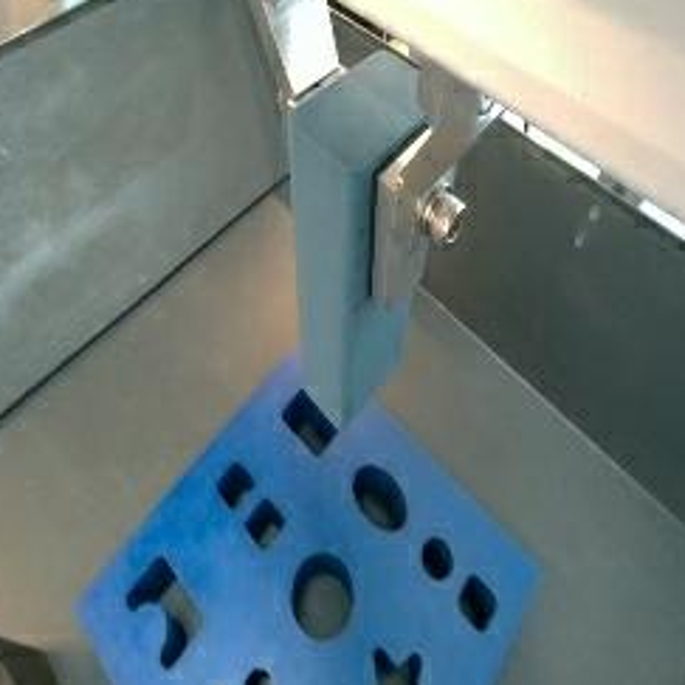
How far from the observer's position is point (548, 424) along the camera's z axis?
0.413m

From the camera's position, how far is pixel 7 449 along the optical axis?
0.388 meters

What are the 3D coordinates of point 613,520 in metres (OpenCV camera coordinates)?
(0.230, 0.113, 0.375)

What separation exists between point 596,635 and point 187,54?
22.26 inches

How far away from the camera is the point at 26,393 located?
0.412 meters

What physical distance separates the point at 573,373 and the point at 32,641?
470mm

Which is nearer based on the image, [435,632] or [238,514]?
[435,632]

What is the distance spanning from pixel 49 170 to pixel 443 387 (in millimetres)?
414

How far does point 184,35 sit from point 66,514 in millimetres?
386

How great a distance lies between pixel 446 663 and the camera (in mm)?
282

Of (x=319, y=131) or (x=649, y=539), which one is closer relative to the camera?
(x=319, y=131)

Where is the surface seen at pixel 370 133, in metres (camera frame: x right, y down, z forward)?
(0.008, -0.042, 0.117)

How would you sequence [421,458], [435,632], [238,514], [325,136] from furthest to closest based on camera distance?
1. [421,458]
2. [238,514]
3. [435,632]
4. [325,136]

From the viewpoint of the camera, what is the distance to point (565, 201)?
1.150 feet

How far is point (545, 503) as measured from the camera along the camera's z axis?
38.0cm

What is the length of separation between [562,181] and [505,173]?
0.045 metres

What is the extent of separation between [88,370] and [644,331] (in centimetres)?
49.1

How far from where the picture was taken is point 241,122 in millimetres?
513

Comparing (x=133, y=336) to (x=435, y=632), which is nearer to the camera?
(x=435, y=632)

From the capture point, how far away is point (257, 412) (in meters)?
0.356

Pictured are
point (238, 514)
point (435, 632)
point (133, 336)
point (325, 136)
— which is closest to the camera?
point (325, 136)

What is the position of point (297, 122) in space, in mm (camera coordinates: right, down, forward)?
(-12, -46, 121)

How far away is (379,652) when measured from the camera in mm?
291
